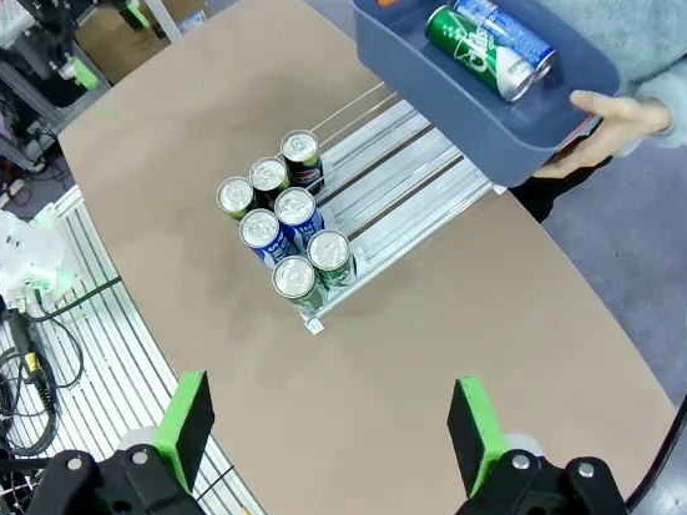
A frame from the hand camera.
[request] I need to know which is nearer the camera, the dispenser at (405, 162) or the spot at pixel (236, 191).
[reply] the spot at pixel (236, 191)
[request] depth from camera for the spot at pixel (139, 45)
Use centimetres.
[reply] 179.1 centimetres
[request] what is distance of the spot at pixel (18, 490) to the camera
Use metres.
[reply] 0.732 metres
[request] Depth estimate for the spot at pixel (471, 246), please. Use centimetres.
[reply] 66.9 centimetres
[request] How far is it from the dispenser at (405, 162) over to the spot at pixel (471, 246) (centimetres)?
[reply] 17.1 centimetres
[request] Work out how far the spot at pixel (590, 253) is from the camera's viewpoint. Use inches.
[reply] 60.9 inches
